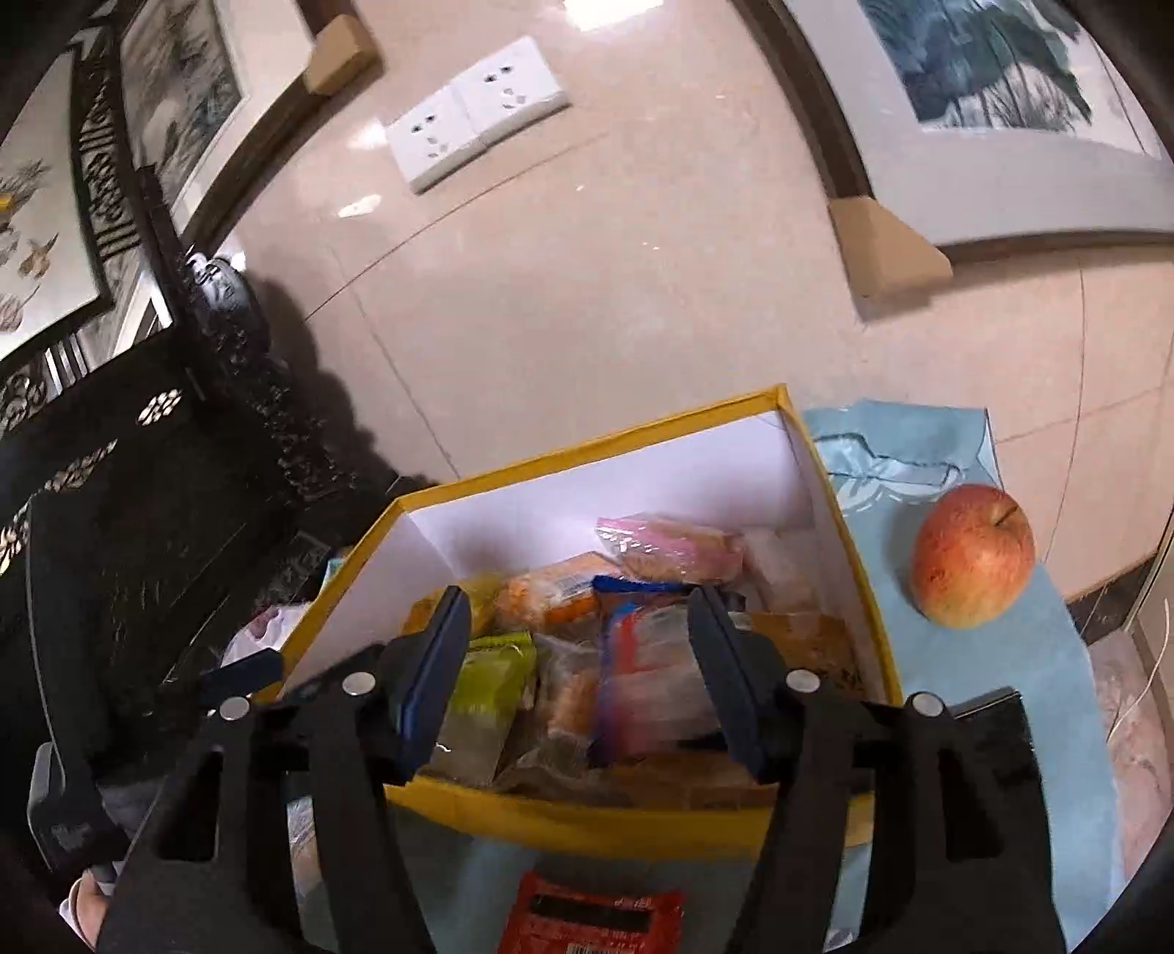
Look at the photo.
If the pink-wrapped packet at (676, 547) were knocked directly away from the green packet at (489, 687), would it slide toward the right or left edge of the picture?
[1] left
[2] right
[2] right
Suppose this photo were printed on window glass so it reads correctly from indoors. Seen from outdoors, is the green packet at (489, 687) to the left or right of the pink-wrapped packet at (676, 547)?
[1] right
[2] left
[1] right
